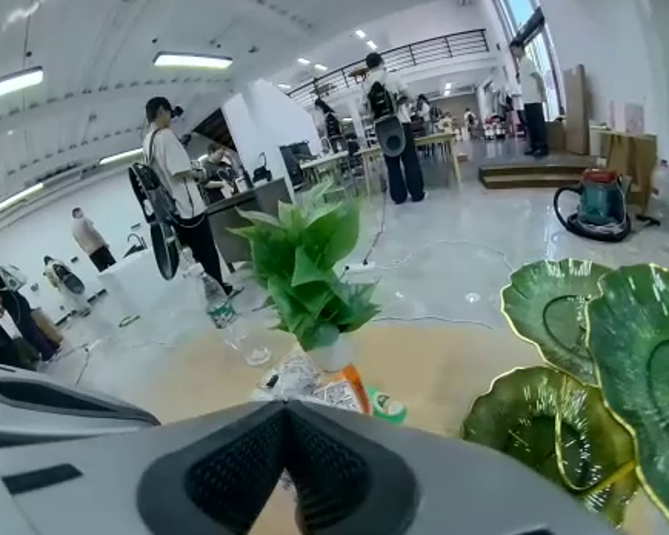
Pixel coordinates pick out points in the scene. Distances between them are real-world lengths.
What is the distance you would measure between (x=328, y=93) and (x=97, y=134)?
4.696 meters

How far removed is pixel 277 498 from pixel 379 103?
10.310ft

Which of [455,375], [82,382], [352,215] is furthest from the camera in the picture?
[82,382]

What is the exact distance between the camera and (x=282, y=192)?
2.069 metres

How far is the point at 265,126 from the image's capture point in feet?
13.062

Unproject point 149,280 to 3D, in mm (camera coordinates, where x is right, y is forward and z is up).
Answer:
(-2397, 2446, -133)

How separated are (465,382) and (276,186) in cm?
203.1

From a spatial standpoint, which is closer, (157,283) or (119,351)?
(119,351)

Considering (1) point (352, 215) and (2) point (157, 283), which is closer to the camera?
(1) point (352, 215)

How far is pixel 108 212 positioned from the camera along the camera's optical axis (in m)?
3.569

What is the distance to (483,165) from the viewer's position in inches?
118.92

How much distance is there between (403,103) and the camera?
2.401m

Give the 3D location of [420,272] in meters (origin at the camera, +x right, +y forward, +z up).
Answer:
(0.566, 1.525, -0.030)

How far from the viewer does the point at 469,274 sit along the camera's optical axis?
4.493 ft

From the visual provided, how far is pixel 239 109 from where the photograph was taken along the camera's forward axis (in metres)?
4.101

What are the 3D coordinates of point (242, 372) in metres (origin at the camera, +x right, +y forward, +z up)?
(-0.200, 0.456, -0.236)

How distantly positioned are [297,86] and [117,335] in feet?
18.454

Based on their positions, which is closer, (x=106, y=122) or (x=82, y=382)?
(x=82, y=382)

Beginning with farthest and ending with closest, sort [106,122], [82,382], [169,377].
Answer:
[106,122], [82,382], [169,377]

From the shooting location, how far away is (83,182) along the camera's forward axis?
312.6 cm

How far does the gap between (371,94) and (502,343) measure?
2901 mm

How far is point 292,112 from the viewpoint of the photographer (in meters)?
4.566

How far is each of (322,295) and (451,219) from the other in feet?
7.489
